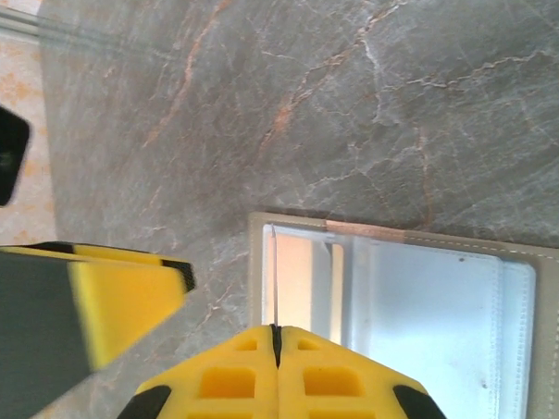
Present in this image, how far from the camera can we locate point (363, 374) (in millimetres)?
67

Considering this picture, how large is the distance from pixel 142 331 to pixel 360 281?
96 mm

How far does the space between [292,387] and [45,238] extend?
713 millimetres

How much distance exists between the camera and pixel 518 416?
0.124 meters

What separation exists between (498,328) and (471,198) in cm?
4.8

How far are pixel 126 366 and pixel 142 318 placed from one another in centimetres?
33.6

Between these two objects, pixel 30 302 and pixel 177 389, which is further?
pixel 30 302

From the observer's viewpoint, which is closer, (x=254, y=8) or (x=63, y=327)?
(x=63, y=327)

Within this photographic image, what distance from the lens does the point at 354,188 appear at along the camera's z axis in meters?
0.176

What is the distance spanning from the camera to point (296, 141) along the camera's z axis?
0.201 meters

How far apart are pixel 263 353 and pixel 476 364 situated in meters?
0.097

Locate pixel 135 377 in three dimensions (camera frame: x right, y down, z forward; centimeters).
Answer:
(-15.5, 18.2, 38.9)

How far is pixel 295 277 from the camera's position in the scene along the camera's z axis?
7.70 inches

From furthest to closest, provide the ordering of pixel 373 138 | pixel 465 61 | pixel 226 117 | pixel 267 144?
pixel 226 117 > pixel 267 144 > pixel 373 138 > pixel 465 61

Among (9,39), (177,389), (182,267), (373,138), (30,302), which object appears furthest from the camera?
(9,39)

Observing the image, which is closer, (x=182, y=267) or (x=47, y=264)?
(x=47, y=264)

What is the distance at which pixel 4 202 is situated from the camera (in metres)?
0.169

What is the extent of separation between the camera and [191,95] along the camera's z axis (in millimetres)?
275

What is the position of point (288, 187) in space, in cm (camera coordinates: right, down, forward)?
(0.5, -1.3, 20.7)

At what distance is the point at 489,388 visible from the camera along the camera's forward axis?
5.02 inches

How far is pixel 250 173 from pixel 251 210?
0.077 ft

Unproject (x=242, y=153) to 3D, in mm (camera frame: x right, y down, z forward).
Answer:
(-24, -37, 235)

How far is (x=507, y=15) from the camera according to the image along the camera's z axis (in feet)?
0.412
